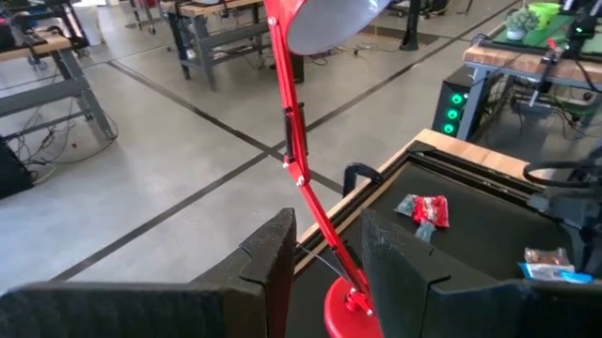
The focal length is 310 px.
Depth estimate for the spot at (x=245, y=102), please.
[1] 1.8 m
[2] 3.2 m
2
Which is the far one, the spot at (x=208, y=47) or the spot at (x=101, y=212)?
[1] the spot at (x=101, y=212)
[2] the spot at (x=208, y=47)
2
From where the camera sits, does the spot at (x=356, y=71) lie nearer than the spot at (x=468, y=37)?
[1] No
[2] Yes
2
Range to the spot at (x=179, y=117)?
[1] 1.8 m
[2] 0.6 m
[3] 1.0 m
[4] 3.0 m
4
